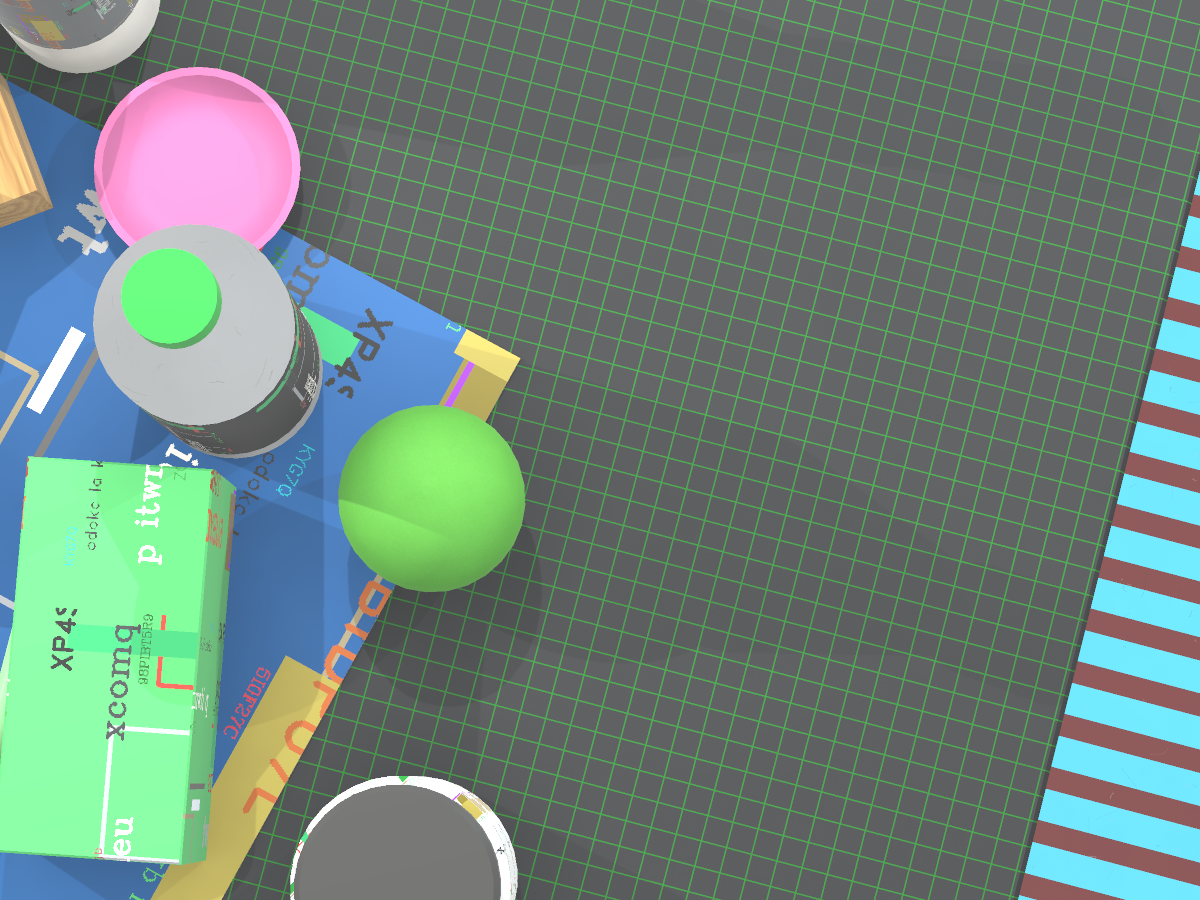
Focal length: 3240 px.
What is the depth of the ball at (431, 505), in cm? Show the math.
Actual size ≈ 6.6 cm
Opposite edges: (431, 405), (431, 591)
Size in the image = 591 - 405 = 186 px
Depth = focal length · actual size / size in the image = 3240 · 6.6 / 186 = 115.0 cm
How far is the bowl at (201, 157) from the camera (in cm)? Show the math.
Actual size ≈ 7.5 cm
Opposite edges: (95, 155), (299, 160)
Size in the image = √((299 - 95)² + (160 - 155)²) = 204 px
Depth = focal length · actual size / size in the image = 3240 · 7.5 / 204 = 119.1 cm
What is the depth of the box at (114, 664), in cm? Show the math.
Actual size ≈ 13.5 cm
Opposite edges: (99, 858), (131, 464)
Size in the image = √((131 - 99)² + (858 - 464)²) = 395 px
Depth = focal length · actual size / size in the image = 3240 · 13.5 / 395 = 110.7 cm
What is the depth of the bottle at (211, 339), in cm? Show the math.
Actual size ≈ 6.3 cm
Opposite edges: (147, 412), (274, 269)
Size in the image = √((274 - 147)² + (412 - 269)²) = 191 px
Depth = focal length · actual size / size in the image = 3240 · 6.3 / 191 = 106.9 cm
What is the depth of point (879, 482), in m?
1.193
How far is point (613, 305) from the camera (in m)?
1.200
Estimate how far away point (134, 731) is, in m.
1.111
